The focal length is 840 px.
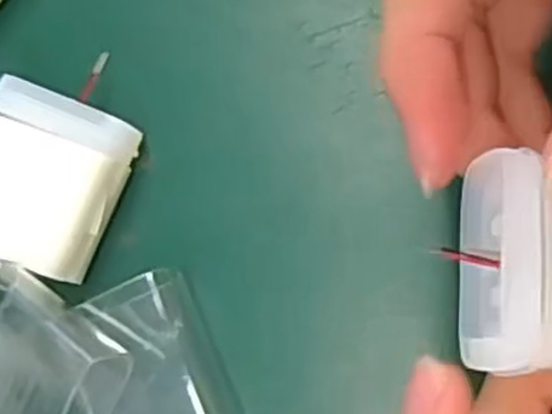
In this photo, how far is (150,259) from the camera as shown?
9.56 inches

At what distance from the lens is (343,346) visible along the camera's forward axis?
22.7cm

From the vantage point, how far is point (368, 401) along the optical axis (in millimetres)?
221

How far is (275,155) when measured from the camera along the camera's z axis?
239 mm

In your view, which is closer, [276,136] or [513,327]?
[513,327]

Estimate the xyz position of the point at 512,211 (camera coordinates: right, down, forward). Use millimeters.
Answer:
(45, 1, 157)

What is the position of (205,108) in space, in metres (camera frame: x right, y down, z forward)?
(-0.020, -0.028, 0.246)

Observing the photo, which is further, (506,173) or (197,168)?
(197,168)

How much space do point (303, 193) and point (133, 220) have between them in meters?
0.049

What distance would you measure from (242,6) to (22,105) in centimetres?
6.8

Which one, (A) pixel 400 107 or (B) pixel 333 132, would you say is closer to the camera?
(A) pixel 400 107

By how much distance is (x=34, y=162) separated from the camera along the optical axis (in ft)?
0.776

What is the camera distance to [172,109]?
0.247m

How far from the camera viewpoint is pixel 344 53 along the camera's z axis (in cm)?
24.0

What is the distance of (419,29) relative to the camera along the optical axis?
14.6cm

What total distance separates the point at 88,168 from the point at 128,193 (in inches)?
0.72

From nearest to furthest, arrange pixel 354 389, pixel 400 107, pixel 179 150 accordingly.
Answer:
pixel 400 107 < pixel 354 389 < pixel 179 150

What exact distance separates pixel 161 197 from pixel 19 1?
0.260 ft

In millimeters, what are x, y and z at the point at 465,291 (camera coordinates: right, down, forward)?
(37, 16, 161)

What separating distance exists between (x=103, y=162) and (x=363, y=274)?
76 mm

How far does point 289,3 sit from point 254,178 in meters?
0.053

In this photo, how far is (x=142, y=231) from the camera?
245 millimetres

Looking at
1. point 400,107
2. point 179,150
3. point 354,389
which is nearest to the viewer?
point 400,107
